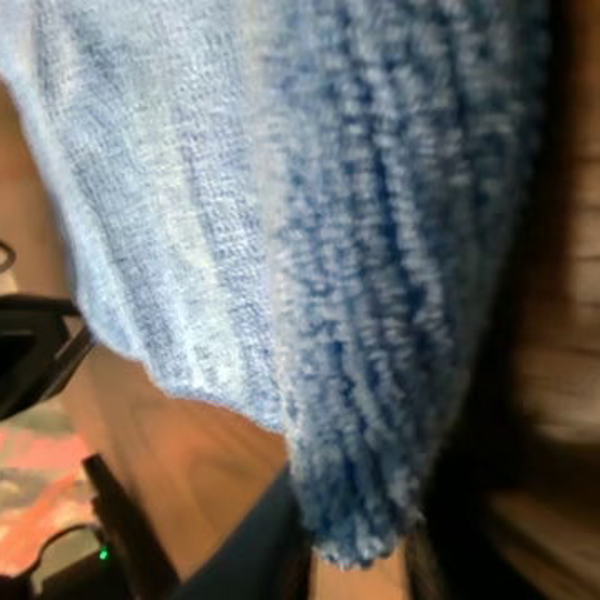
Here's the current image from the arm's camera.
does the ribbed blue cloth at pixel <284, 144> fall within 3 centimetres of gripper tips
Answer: No.
